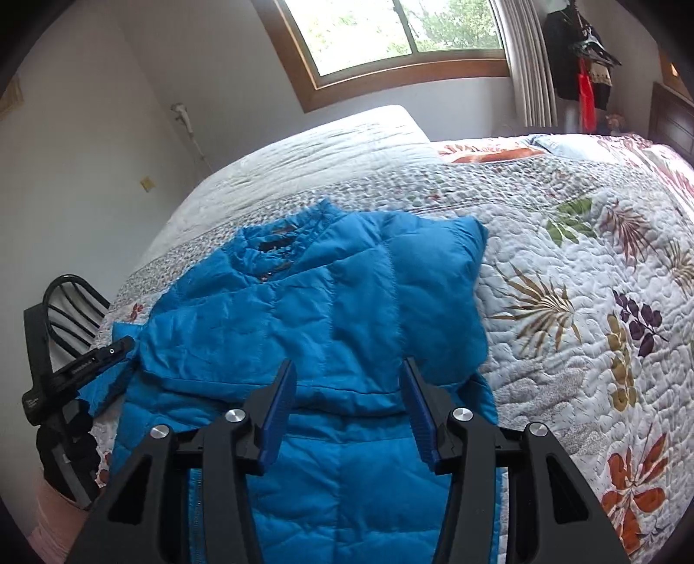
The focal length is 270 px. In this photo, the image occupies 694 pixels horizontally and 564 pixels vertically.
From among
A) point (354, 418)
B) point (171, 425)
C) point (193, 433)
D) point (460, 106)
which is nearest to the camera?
point (193, 433)

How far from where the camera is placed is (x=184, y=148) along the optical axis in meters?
1.519

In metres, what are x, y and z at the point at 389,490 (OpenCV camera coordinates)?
(0.026, 0.120, 0.132)

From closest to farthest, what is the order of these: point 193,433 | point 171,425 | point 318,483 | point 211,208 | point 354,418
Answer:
point 193,433
point 318,483
point 354,418
point 171,425
point 211,208

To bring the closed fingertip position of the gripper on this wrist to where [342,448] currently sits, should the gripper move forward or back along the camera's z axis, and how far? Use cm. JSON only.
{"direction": "forward", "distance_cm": 3.1}

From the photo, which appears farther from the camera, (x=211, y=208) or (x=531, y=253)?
(x=211, y=208)

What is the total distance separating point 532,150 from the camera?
0.400 metres

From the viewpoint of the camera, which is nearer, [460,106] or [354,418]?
[354,418]

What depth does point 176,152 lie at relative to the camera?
58.31 inches

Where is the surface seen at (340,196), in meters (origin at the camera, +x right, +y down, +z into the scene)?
(-0.011, -0.167, 0.425)

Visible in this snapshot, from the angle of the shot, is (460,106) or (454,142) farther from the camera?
(460,106)

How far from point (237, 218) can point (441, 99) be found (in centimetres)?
160.3

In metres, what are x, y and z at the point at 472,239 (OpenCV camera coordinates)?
(0.106, -0.048, 0.204)

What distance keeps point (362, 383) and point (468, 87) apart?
1.931m

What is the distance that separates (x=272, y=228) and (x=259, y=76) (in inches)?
63.10

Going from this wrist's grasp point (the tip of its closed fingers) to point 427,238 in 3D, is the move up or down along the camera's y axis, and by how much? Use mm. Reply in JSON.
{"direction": "up", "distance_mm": 86}

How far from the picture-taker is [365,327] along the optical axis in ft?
0.679

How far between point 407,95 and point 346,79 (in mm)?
412

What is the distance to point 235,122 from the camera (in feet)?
4.680

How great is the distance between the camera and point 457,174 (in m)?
0.371

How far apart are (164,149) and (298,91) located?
103.1 cm

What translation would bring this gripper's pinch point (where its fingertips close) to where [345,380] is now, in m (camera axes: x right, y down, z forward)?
(-0.002, 0.025, 0.060)

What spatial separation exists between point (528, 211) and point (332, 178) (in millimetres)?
374

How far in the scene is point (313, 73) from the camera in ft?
4.253

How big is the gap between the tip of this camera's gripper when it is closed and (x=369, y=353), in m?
0.065

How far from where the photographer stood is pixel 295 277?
0.950 feet

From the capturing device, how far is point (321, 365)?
206mm
